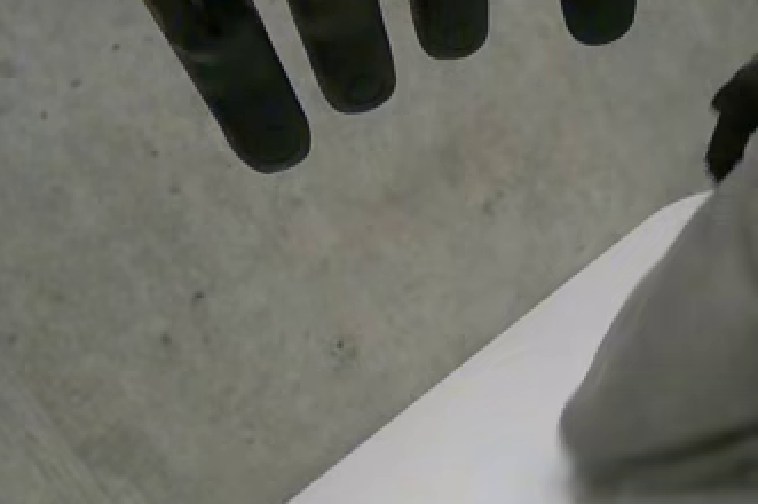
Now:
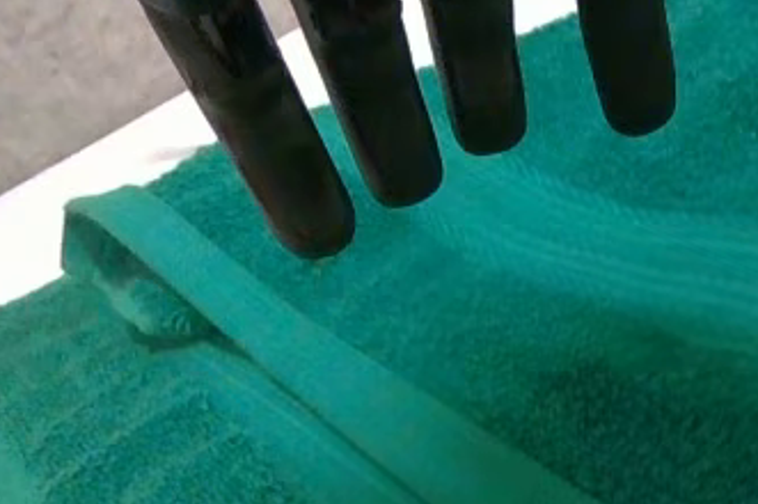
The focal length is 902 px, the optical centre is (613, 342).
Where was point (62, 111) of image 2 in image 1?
[255, 478]
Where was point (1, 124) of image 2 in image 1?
[200, 501]
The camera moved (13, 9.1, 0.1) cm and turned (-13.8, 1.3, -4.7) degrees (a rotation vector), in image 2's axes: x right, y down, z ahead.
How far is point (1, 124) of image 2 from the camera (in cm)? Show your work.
Same point in image 1: (200, 501)
Lens distortion: too large to triangulate
Depth ≈ 64.9 cm
